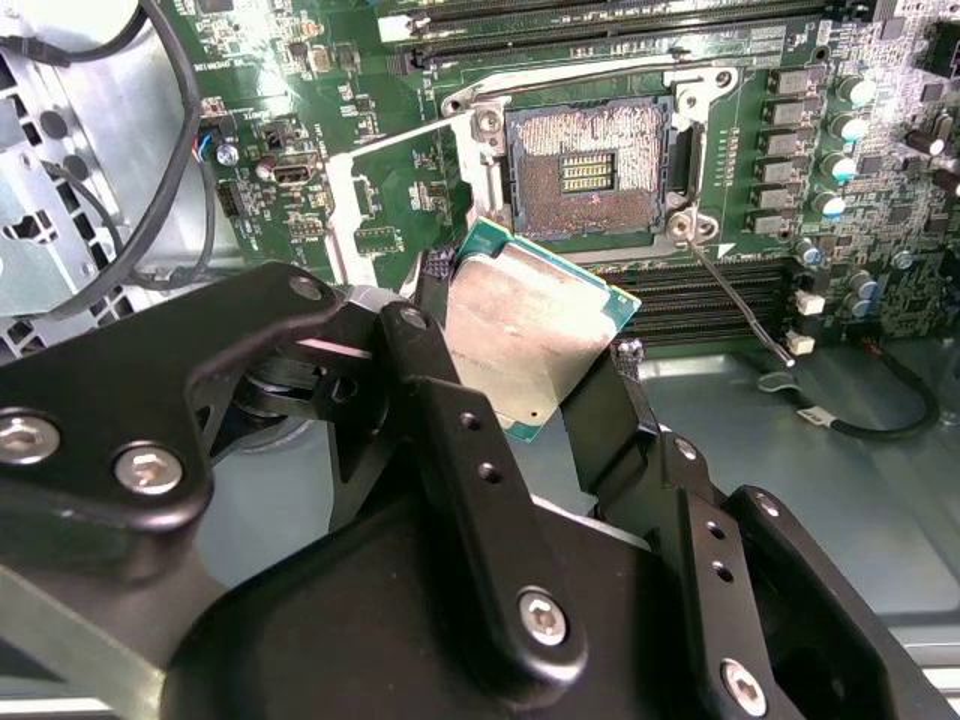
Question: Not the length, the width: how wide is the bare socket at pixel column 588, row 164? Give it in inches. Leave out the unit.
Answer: 2

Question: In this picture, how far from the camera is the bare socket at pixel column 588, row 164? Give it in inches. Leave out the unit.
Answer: 9

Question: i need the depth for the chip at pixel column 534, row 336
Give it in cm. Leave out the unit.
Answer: 15

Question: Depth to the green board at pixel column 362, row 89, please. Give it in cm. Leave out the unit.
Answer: 21

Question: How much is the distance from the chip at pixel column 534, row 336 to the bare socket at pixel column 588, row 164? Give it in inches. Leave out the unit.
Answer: 4

